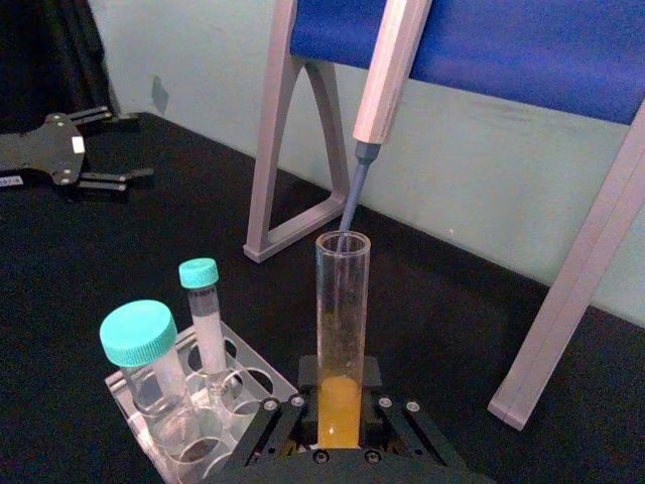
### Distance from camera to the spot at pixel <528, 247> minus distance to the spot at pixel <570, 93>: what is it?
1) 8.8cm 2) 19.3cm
2

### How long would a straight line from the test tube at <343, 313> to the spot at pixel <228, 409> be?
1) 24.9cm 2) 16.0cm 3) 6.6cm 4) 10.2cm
2

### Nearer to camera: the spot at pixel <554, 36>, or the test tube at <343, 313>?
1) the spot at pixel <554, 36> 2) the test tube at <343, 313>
2

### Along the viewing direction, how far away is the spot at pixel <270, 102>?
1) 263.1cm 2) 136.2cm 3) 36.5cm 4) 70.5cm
3

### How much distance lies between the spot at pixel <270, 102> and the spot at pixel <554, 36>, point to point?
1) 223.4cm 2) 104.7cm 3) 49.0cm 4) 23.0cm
4

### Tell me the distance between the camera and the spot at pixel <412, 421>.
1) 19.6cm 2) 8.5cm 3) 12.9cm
3

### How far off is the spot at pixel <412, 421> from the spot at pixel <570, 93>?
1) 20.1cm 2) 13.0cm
1

